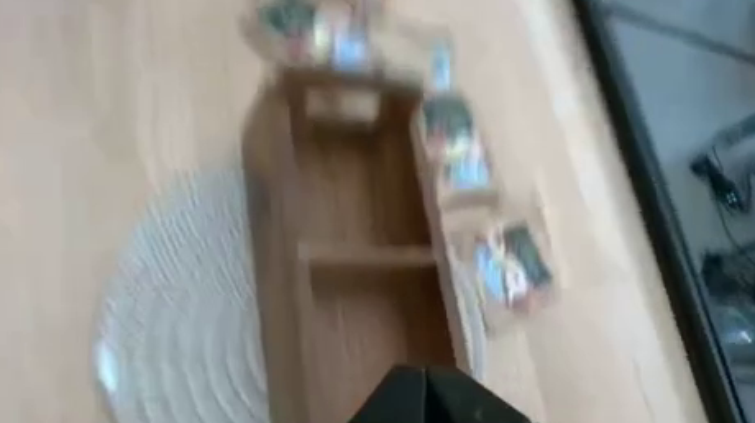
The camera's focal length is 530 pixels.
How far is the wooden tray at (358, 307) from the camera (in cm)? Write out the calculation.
Real span: about 9.3 cm
Opposite edges: (256, 278), (445, 258)
Apparent span = sqrt((445 - 256)^2 + (278 - 258)^2) = 190 px
Distance from the camera = focal length * real span / apparent span = 530 * 9.3 / 190 = 25.9 cm
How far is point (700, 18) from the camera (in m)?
2.640
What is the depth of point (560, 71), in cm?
44.0
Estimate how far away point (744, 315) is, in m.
1.677
